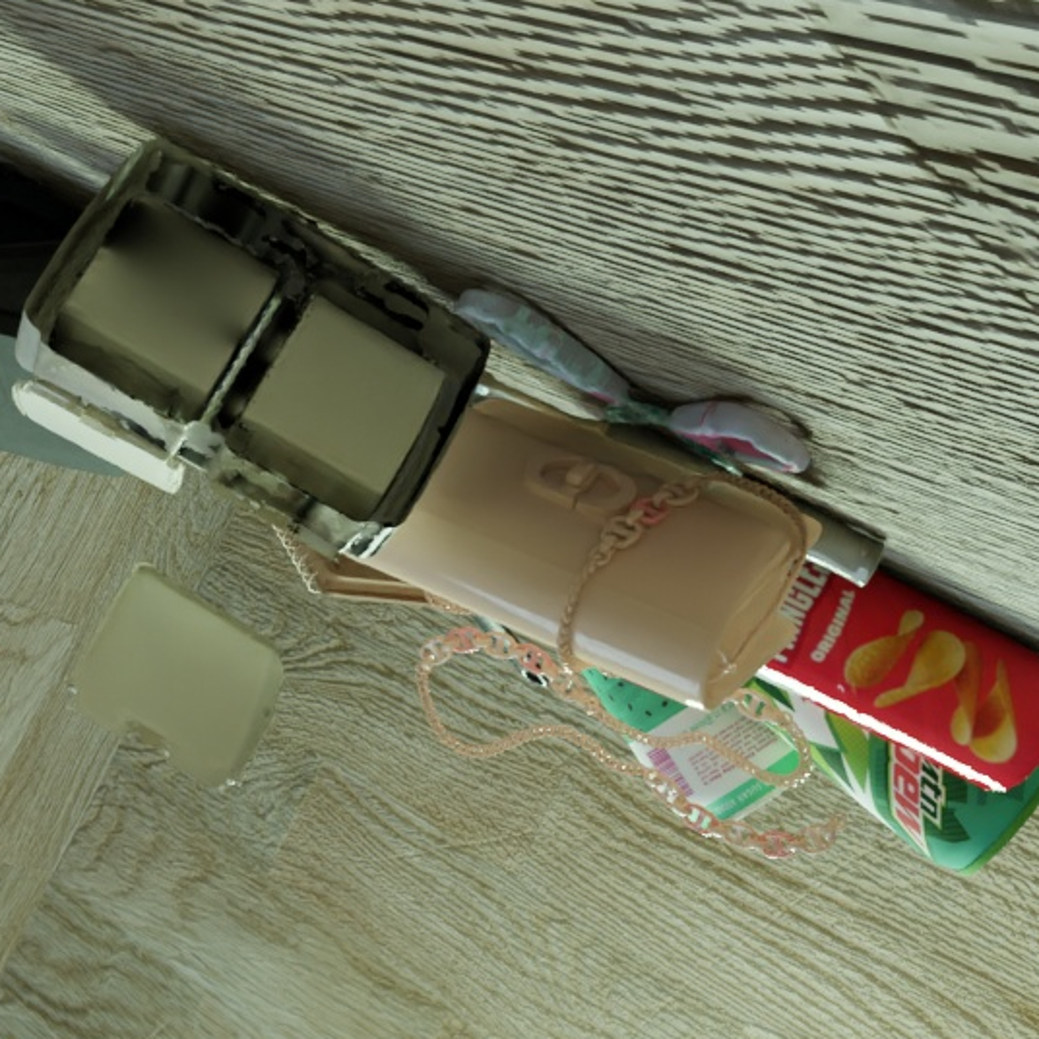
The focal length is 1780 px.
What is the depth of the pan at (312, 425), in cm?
83.9
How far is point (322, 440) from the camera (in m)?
0.556
